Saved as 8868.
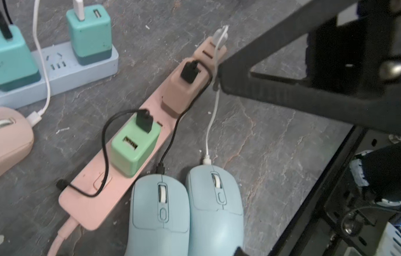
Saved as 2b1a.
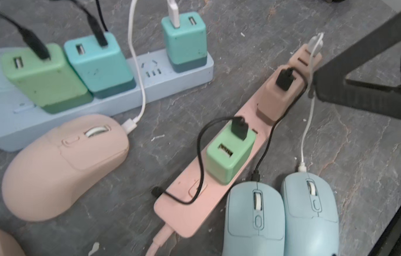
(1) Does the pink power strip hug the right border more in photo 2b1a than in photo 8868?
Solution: yes
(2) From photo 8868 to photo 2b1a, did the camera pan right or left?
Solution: left
